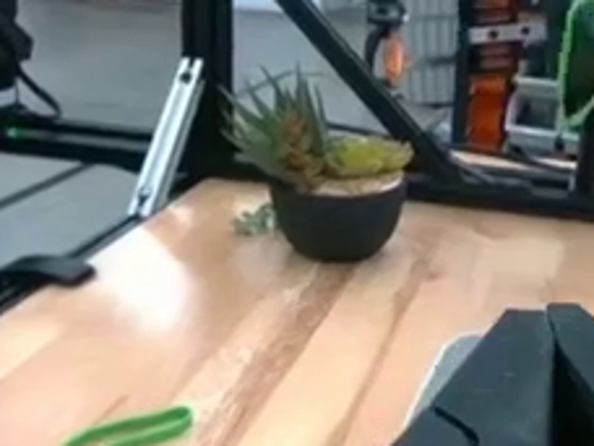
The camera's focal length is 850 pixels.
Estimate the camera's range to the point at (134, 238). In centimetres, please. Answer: It's 65.3 centimetres away.
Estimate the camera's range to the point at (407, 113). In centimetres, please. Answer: It's 72.0 centimetres away.
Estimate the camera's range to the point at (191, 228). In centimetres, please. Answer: It's 66.8 centimetres away.
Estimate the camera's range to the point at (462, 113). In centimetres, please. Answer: It's 253.8 centimetres away.
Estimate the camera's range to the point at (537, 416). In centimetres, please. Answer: It's 7.2 centimetres away.
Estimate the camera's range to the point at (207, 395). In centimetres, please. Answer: It's 45.0 centimetres away.
